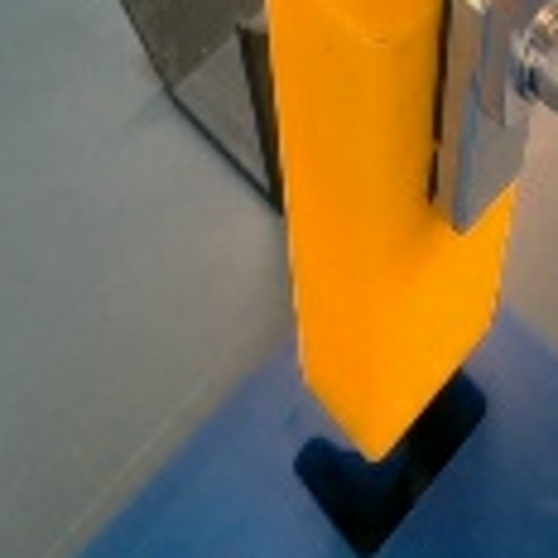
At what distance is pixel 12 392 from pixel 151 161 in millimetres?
95

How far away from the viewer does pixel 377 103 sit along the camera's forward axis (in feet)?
0.397

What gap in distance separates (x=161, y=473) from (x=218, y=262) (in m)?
0.105

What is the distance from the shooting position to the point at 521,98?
0.388 ft

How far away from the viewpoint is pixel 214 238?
319 millimetres

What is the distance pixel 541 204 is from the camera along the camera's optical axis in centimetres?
30.0

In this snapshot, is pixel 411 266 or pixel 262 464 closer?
pixel 411 266

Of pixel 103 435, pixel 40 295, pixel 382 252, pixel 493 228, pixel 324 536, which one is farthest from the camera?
pixel 40 295

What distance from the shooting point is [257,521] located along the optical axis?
0.208 meters

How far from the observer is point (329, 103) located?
129mm

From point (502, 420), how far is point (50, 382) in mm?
176

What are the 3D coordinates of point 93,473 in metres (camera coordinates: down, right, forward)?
(0.052, -0.065, 0.280)

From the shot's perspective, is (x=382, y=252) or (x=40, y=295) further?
(x=40, y=295)

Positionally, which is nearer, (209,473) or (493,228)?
(493,228)

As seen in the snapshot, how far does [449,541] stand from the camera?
0.195 m

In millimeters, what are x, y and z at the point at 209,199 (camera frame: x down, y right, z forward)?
(-25, -29, 329)

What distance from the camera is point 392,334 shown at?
0.161 metres

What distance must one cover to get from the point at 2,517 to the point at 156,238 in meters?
0.100

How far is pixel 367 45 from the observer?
0.115m

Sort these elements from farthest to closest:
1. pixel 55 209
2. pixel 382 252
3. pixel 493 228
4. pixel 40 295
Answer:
pixel 55 209 > pixel 40 295 > pixel 493 228 > pixel 382 252

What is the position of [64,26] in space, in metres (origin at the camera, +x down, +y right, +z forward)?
(-0.096, -0.107, 0.397)

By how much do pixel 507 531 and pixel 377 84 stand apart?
0.114m
